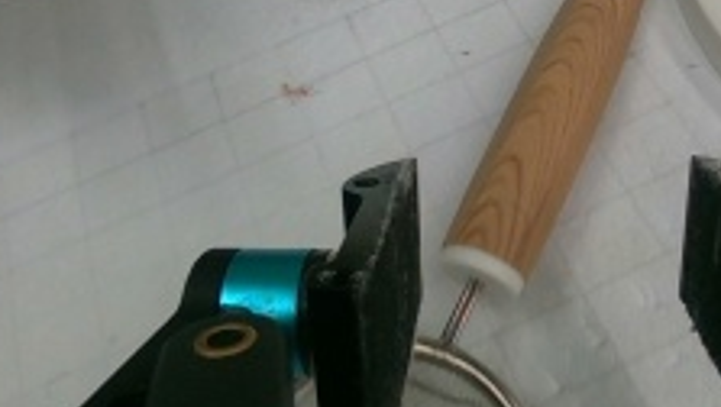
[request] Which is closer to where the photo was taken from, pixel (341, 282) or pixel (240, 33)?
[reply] pixel (341, 282)
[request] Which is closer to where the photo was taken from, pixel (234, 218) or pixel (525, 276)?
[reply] pixel (525, 276)
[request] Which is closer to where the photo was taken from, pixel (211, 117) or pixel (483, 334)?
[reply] pixel (483, 334)
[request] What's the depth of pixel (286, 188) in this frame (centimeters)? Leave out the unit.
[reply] 20.8
